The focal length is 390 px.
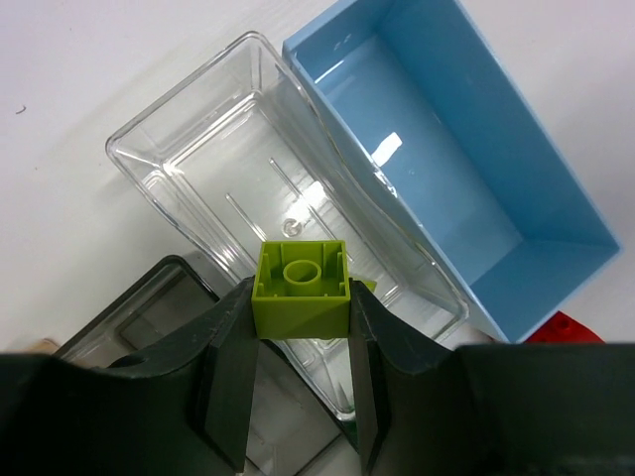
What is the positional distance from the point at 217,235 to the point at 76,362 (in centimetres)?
10.6

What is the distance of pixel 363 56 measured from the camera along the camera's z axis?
0.223 metres

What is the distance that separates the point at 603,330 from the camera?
26.5 centimetres

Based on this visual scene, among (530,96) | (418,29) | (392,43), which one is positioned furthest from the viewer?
(530,96)

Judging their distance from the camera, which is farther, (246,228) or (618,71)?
(618,71)

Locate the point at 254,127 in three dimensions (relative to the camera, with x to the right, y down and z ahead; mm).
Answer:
(-38, -63, 222)

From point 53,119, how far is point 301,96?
140 millimetres

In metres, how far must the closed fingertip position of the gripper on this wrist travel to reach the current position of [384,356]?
0.077

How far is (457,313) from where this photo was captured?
0.203 metres

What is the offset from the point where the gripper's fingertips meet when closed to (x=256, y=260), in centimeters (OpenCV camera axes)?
(-3.1, -0.6, 7.8)

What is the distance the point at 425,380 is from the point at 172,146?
208 millimetres

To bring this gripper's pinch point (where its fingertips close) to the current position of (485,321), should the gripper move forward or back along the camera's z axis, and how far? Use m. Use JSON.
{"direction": "forward", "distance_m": 0.033}

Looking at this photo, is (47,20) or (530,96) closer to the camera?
(47,20)

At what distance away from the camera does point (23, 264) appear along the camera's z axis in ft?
0.690

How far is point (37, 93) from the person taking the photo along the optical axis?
0.205 meters

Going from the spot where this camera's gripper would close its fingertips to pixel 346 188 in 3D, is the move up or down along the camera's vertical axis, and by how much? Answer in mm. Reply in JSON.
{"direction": "up", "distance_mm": 48}

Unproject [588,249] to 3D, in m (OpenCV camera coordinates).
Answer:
(0.135, 0.006, 0.195)

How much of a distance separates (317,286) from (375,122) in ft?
0.414

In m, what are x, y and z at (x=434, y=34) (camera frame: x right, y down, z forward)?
(0.055, -0.100, 0.189)

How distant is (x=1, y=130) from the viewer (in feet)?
0.668

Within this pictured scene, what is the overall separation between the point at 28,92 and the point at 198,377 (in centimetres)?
21.4

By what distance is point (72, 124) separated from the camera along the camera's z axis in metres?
0.208

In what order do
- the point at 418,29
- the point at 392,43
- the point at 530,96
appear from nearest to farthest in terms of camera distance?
1. the point at 418,29
2. the point at 392,43
3. the point at 530,96

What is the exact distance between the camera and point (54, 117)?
0.678ft

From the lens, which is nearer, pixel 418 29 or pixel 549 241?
pixel 418 29

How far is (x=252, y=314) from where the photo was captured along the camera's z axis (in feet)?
0.410

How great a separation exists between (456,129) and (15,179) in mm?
247
